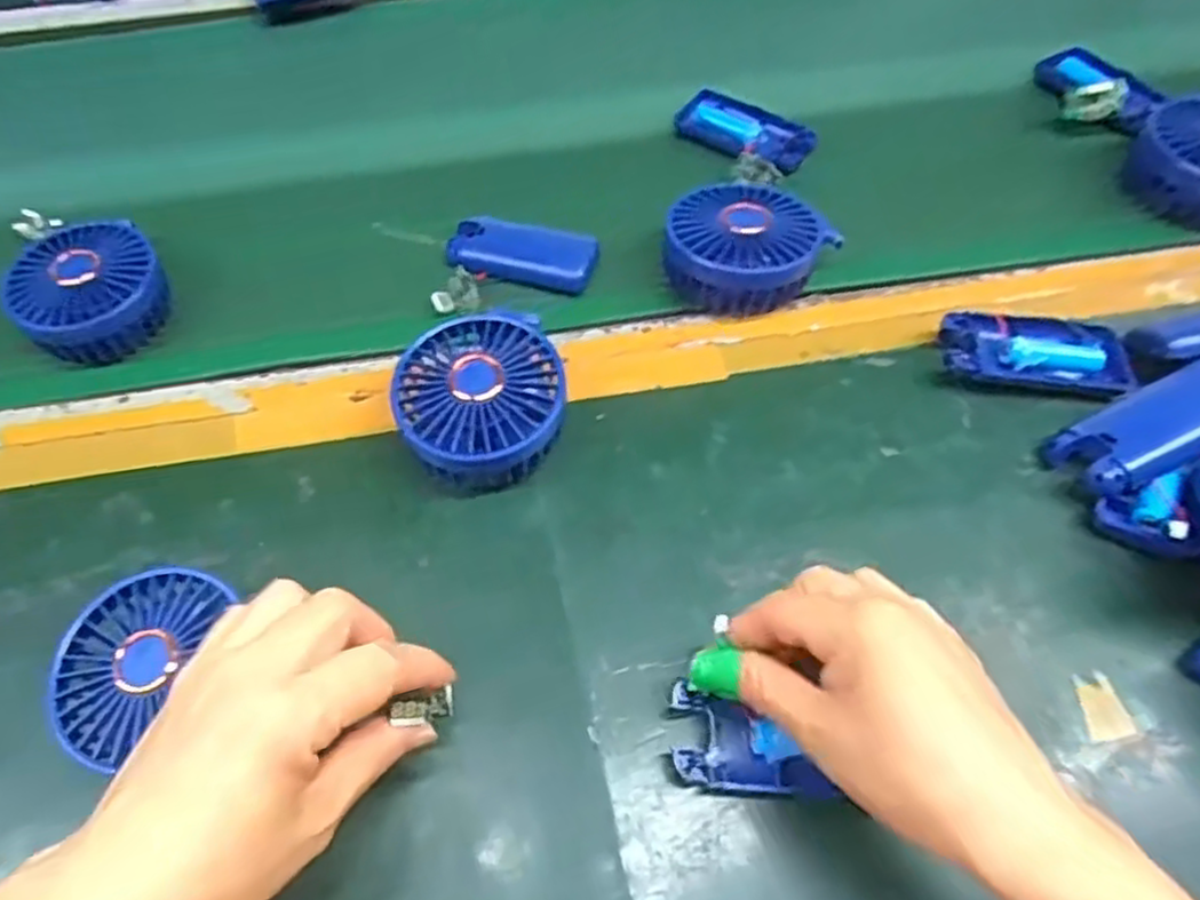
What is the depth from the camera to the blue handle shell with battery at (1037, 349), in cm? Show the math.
Edges: (937, 341), (1129, 361)
Real size parallel to the image plane: about 10.7 cm
Apparent size = sqrt((1129 - 937)^2 + (361 - 341)^2) = 193 px
Focal length: about 810 px
Distance = focal length * real size / apparent size = 810 * 10.7 / 193 = 44.9 cm
